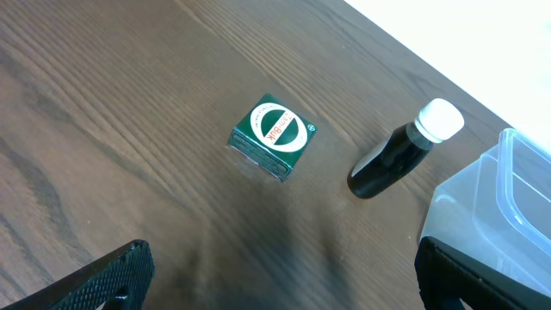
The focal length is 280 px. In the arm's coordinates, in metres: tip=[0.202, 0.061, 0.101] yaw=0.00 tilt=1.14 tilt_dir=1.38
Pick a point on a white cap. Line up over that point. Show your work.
White cap: at (439, 120)
Going straight down, the gripper lands at: (208, 305)
Error right in the image: about 0.134 m
Error up in the image: about 0.116 m
Image right, in the arm's axes = (cos(yaw), sin(yaw)) = (cos(0.00), sin(0.00)) = (1.000, 0.000)
Image up, in the arm's axes = (-sin(yaw), cos(yaw)) = (0.000, 1.000)
Move = error right * image right + error up * image up = 0.134 * (1.000, 0.000) + 0.116 * (0.000, 1.000) = (0.134, 0.116) m
Goal = tip + move = (0.202, 0.061) + (0.134, 0.116) = (0.336, 0.177) m
Distance to move = sqrt(0.134^2 + 0.116^2) = 0.177 m
Already lined up (within 0.02 m)? 0.177 >= 0.02, so no
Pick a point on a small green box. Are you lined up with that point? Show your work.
Small green box: at (272, 134)
Going straight down, the gripper lands at: (208, 305)
Error right in the image: about 0.031 m
Error up in the image: about 0.134 m
Image right, in the arm's axes = (cos(yaw), sin(yaw)) = (cos(0.00), sin(0.00)) = (1.000, 0.000)
Image up, in the arm's axes = (-sin(yaw), cos(yaw)) = (0.000, 1.000)
Move = error right * image right + error up * image up = 0.031 * (1.000, 0.000) + 0.134 * (0.000, 1.000) = (0.031, 0.134) m
Goal = tip + move = (0.202, 0.061) + (0.031, 0.134) = (0.233, 0.195) m
Distance to move = sqrt(0.031^2 + 0.134^2) = 0.138 m
Lined up (within 0.02 m)? 0.138 >= 0.02, so no
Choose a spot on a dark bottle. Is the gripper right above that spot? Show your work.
Dark bottle: at (399, 154)
Going straight down, the gripper lands at: (208, 305)
Error right in the image: about 0.130 m
Error up in the image: about 0.112 m
Image right, in the arm's axes = (cos(yaw), sin(yaw)) = (cos(0.00), sin(0.00)) = (1.000, 0.000)
Image up, in the arm's axes = (-sin(yaw), cos(yaw)) = (0.000, 1.000)
Move = error right * image right + error up * image up = 0.130 * (1.000, 0.000) + 0.112 * (0.000, 1.000) = (0.130, 0.112) m
Goal = tip + move = (0.202, 0.061) + (0.130, 0.112) = (0.332, 0.173) m
Distance to move = sqrt(0.130^2 + 0.112^2) = 0.172 m
Lined up (within 0.02 m)? 0.172 >= 0.02, so no
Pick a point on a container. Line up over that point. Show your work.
Container: at (488, 216)
Going straight down, the gripper lands at: (208, 305)
Error right in the image: about 0.192 m
Error up in the image: about 0.061 m
Image right, in the arm's axes = (cos(yaw), sin(yaw)) = (cos(0.00), sin(0.00)) = (1.000, 0.000)
Image up, in the arm's axes = (-sin(yaw), cos(yaw)) = (0.000, 1.000)
Move = error right * image right + error up * image up = 0.192 * (1.000, 0.000) + 0.061 * (0.000, 1.000) = (0.192, 0.061) m
Goal = tip + move = (0.202, 0.061) + (0.192, 0.061) = (0.394, 0.122) m
Distance to move = sqrt(0.192^2 + 0.061^2) = 0.201 m
Already lined up (within 0.02 m)? 0.201 >= 0.02, so no
